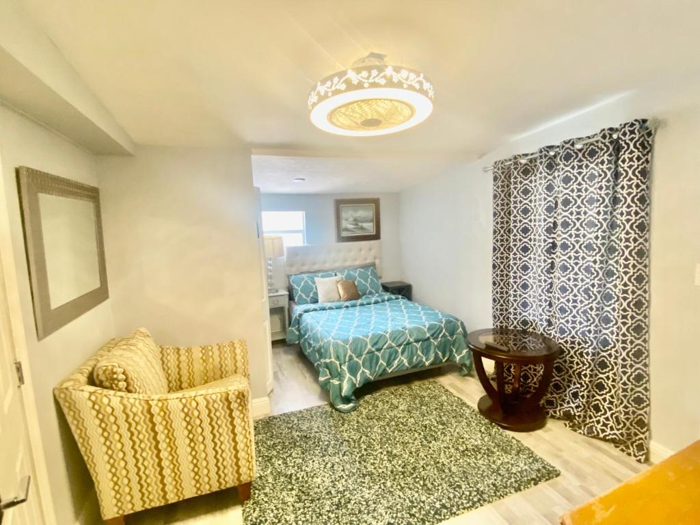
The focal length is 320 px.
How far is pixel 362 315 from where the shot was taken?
136 inches

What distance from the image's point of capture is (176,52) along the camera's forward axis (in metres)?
1.31

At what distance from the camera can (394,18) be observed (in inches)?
45.5

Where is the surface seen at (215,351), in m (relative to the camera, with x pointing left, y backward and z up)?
(0.97, -2.33, -0.64)

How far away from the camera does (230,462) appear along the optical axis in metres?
1.74

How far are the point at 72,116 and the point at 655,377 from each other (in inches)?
136

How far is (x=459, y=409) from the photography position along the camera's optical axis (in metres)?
2.60

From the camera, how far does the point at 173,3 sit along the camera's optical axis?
1.05m

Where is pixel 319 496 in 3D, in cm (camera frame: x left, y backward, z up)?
(17, -181, -132)

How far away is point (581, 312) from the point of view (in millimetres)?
2223

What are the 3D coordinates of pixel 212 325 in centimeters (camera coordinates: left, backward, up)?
(111, -259, -50)

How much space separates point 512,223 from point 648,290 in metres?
1.03

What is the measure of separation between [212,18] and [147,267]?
6.13ft

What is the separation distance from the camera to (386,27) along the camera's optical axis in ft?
3.96

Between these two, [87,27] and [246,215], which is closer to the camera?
[87,27]

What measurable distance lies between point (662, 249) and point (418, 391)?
2.02 meters

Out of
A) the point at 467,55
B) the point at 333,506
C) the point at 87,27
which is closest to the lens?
the point at 87,27

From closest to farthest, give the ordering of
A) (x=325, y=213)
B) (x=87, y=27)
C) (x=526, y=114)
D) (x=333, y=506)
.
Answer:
(x=87, y=27) → (x=333, y=506) → (x=526, y=114) → (x=325, y=213)

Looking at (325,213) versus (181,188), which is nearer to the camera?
(181,188)

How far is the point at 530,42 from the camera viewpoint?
1.33 meters

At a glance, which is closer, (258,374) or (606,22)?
(606,22)

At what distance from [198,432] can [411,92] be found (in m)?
1.87

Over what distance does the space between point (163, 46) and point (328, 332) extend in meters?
2.32
